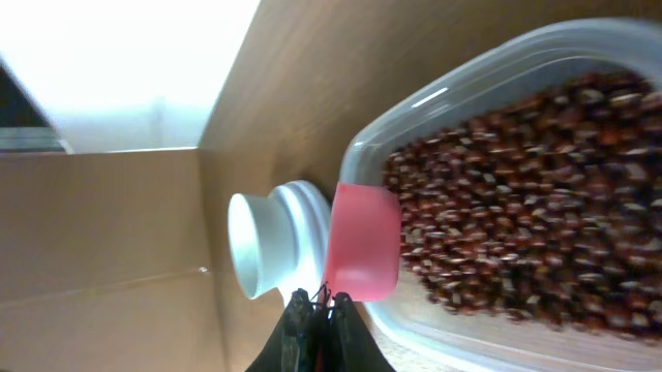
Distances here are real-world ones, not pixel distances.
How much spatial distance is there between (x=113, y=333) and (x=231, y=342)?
13.77 inches

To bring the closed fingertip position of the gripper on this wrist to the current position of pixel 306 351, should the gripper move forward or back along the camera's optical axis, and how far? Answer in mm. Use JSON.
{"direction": "back", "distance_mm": 33}

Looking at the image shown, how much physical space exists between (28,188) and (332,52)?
3.523 ft

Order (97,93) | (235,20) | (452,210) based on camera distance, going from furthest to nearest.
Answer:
1. (97,93)
2. (235,20)
3. (452,210)

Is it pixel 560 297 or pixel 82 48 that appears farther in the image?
pixel 82 48

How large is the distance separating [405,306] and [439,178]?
0.248ft

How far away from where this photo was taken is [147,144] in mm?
1053

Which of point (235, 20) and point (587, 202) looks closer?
point (587, 202)

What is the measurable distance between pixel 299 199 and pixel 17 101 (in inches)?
37.61

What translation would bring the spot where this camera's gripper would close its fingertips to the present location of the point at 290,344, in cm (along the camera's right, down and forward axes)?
(-0.7, -0.5, -3.2)

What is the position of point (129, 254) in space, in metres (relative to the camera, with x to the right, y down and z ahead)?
(-0.611, 0.214, 1.028)

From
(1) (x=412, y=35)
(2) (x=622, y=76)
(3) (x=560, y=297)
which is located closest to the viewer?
(2) (x=622, y=76)

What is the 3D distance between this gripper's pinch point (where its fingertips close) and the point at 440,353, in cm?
8.8

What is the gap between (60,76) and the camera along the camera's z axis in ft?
2.06

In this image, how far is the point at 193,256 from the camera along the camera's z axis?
1105mm

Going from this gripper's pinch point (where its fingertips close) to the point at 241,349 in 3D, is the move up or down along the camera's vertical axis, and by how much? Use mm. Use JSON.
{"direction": "down", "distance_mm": 380}

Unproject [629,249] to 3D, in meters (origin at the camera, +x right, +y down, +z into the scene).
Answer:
(0.098, 0.021, 0.108)

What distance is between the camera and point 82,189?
1012 mm

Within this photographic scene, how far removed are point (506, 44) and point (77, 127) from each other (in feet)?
3.38

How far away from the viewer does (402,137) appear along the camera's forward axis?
17.4 cm

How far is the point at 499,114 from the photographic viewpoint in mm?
142

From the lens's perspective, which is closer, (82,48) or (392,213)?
(392,213)

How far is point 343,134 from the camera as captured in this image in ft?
1.12

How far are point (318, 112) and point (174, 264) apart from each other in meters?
0.91

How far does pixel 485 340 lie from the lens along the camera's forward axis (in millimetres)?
149

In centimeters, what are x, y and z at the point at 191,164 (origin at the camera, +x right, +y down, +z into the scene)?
(-47.2, -7.1, 116.3)

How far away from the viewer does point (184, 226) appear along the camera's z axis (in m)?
1.11
